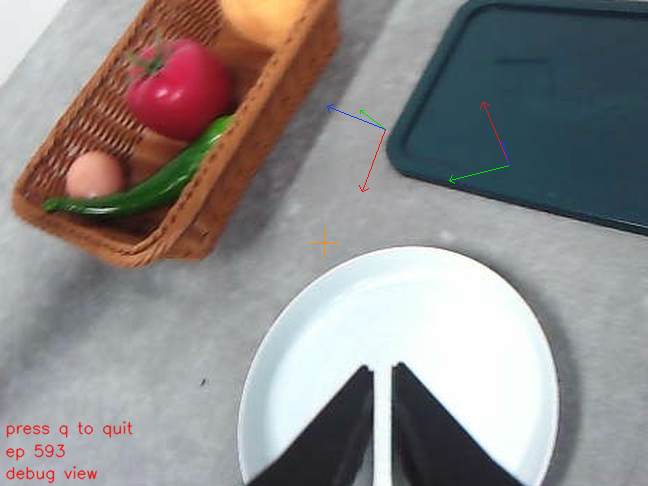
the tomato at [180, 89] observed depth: 0.487 m.
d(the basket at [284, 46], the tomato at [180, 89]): 0.089 m.
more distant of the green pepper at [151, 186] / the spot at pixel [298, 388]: The green pepper at [151, 186].
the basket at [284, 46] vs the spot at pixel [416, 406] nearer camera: The spot at pixel [416, 406].
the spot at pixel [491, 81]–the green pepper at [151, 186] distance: 0.257 m.
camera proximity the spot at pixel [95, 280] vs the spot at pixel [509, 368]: The spot at pixel [509, 368].
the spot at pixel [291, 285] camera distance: 0.433 m.
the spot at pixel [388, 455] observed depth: 0.341 m.
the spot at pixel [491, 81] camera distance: 0.431 m.
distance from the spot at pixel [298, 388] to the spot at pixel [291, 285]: 0.074 m.
